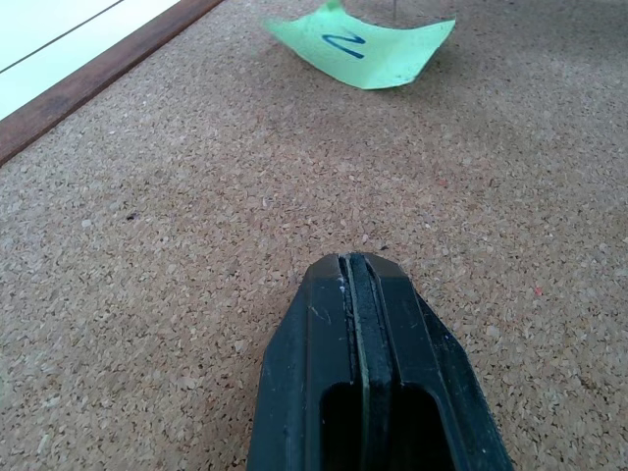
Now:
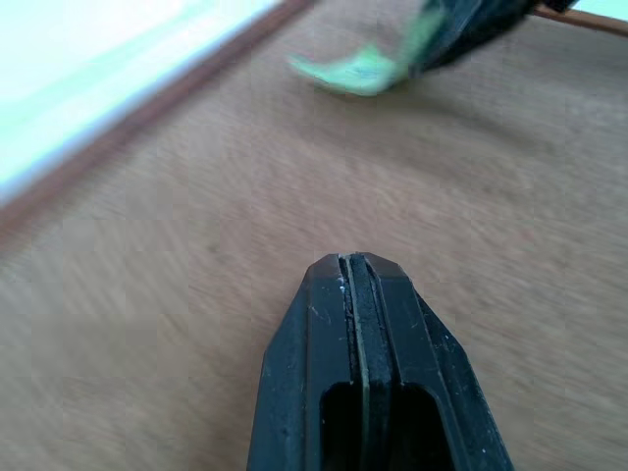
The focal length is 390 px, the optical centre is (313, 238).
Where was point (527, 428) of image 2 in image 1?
moved
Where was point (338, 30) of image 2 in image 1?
out of view
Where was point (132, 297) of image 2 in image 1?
[45, 255]
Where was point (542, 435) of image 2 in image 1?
moved
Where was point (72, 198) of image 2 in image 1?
out of view
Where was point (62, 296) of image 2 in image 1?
out of view
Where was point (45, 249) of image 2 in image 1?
out of view
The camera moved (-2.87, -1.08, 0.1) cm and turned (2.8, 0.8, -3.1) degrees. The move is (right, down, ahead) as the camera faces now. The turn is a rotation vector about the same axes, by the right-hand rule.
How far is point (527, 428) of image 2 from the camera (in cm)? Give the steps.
Match in image 1: it moved, so can't triangulate
Depth by eye ~ 9.1 cm
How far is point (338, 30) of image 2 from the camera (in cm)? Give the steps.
Match in image 1: out of view, so can't triangulate
Depth by eye ~ 22.4 cm
